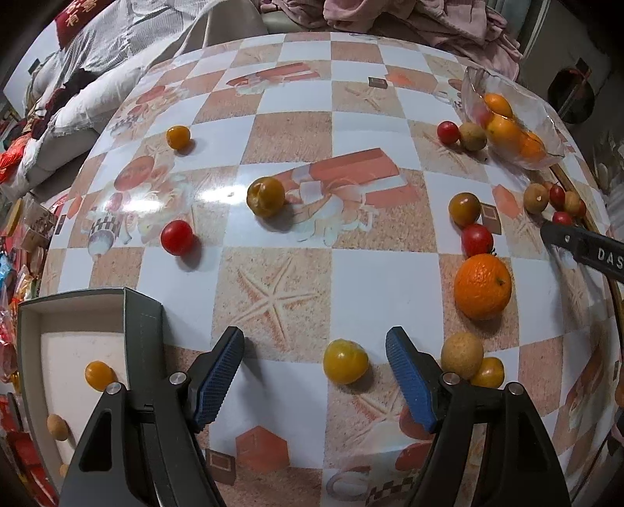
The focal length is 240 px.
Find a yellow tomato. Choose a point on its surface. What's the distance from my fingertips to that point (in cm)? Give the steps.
Where the fingertips would meet: at (313, 329), depth ≈ 13.1 cm
Yellow tomato: at (345, 360), depth ≈ 10.1 cm
Ahead = object depth − fingertip depth = 10.1 − 13.1 = -3.0 cm
Right of the fingertips ≈ 1.4 cm
Down from the fingertips ≈ 0.7 cm
Straight-line distance = √(ahead² + right² + down²) = √((-3.0)² + 1.4² + 0.7²) = 3.4 cm
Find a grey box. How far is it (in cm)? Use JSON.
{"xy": [142, 332], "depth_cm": 10.2}
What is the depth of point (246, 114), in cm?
17.6
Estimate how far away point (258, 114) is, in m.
0.18
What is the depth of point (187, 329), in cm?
12.3
